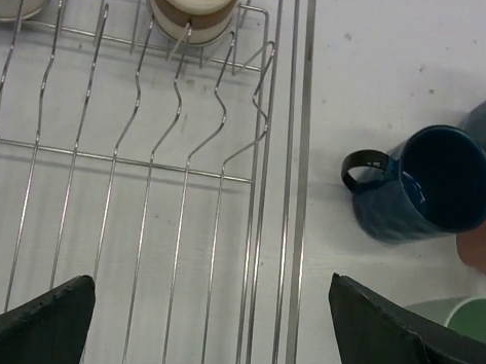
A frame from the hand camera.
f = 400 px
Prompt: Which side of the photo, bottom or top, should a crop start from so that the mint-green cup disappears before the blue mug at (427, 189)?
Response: Bottom

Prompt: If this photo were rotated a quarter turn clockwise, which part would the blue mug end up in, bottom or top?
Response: Bottom

